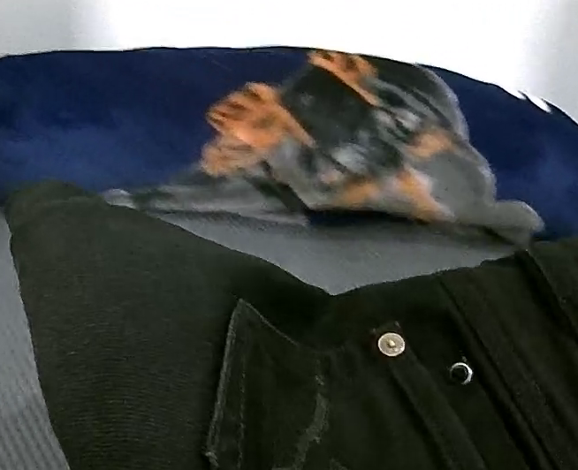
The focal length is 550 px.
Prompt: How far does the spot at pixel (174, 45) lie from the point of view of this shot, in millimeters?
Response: 408 mm

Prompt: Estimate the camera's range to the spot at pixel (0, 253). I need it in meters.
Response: 0.321 m

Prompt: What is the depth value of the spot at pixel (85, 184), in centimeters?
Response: 35.6 cm

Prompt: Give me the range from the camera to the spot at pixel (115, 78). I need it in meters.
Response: 0.339 m

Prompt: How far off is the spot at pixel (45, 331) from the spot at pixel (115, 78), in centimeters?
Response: 26.5 cm

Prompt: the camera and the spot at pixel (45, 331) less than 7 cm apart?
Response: no

